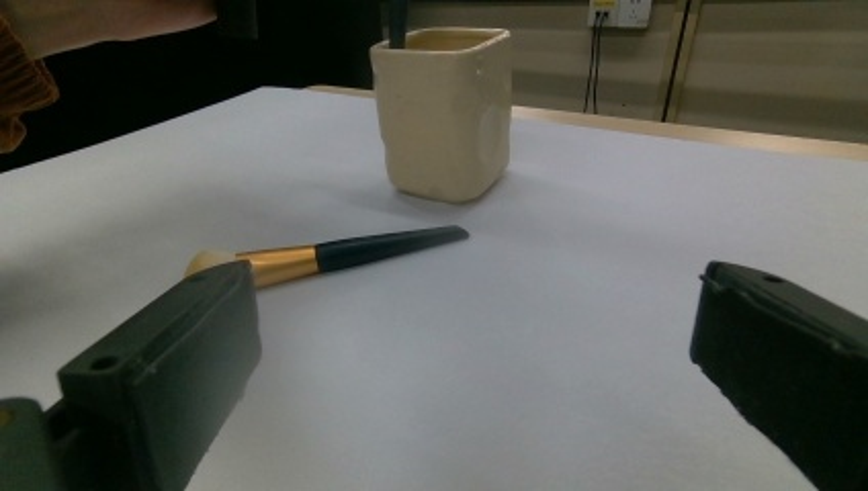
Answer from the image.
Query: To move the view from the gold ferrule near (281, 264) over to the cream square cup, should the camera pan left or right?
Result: right
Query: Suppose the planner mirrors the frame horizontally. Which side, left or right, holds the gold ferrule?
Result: right
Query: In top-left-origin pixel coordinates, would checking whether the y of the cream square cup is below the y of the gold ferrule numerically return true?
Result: yes
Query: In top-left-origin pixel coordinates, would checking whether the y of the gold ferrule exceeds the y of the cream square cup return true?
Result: yes
